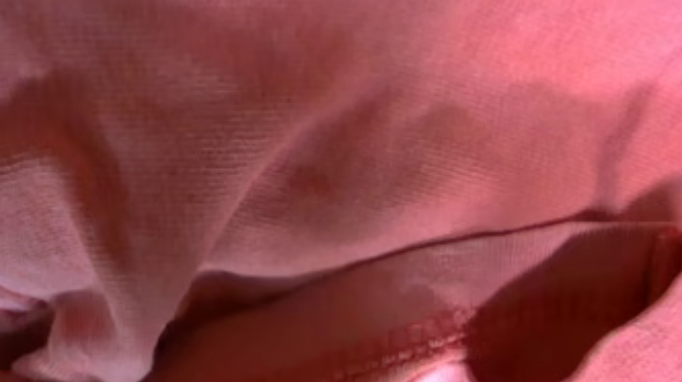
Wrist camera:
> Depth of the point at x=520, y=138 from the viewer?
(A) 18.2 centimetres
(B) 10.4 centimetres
(B) 10.4 centimetres
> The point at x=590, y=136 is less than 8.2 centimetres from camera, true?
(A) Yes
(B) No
(B) No
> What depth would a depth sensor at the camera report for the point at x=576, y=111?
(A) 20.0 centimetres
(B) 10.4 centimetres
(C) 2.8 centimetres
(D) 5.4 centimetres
(B) 10.4 centimetres
